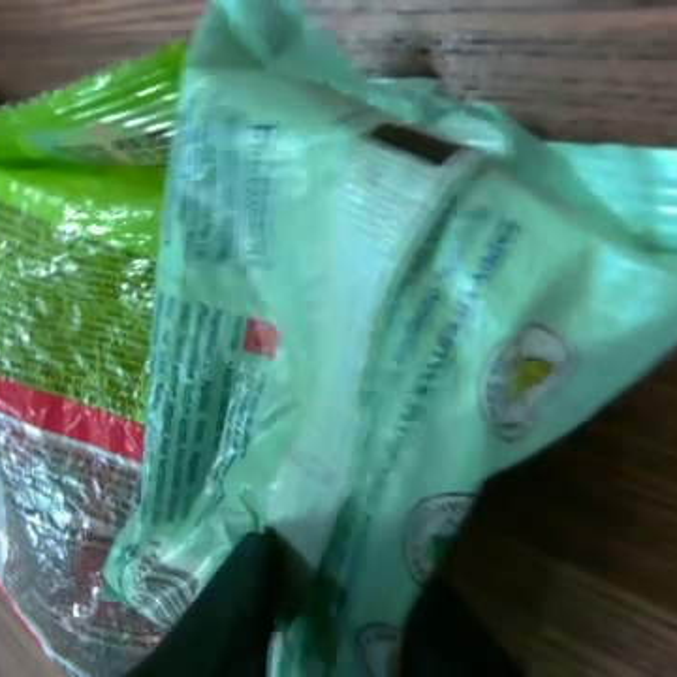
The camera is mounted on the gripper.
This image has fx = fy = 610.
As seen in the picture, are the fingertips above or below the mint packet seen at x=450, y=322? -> Below.
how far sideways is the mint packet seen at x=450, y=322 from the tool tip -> Right: 0.5 inches.
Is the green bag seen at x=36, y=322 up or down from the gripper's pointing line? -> Up.
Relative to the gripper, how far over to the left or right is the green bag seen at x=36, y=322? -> Left: 2.5 inches.
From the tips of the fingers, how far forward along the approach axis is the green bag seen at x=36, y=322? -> 1.8 inches.
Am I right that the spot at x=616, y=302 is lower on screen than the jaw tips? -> No.
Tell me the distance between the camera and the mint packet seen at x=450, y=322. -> 2.4 inches.
